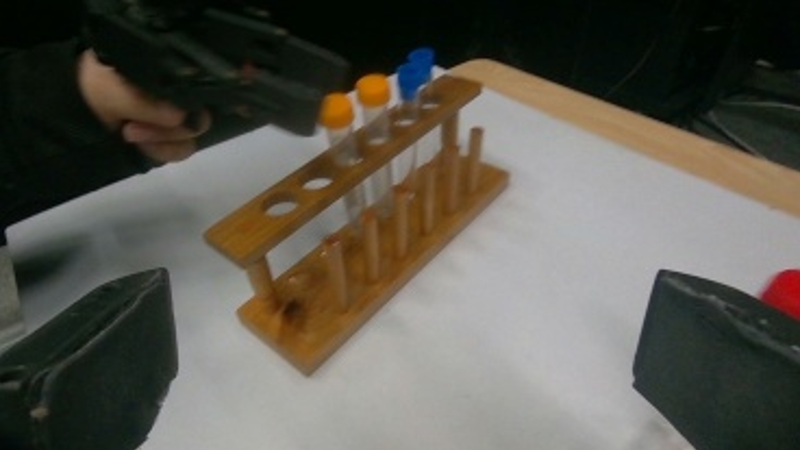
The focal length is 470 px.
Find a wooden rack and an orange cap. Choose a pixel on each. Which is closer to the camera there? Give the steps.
Wooden rack: pixel (314, 305), depth ≈ 31.0 cm
Orange cap: pixel (335, 116), depth ≈ 26.8 cm
Depths: 26.8 < 31.0
Answer: orange cap
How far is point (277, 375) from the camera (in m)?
0.291
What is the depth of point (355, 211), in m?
0.333
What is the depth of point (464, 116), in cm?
49.9
